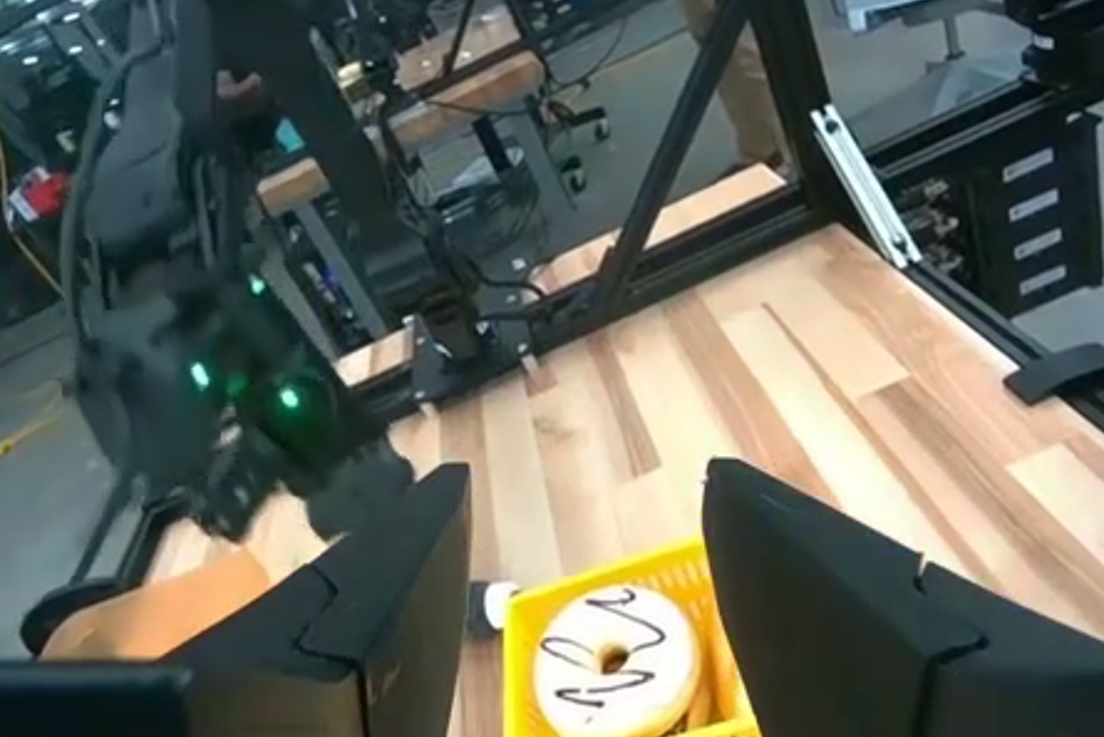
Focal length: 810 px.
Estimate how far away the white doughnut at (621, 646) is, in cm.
38.8
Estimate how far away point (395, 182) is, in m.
0.682
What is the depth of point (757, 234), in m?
0.751
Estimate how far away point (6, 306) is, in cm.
455.4
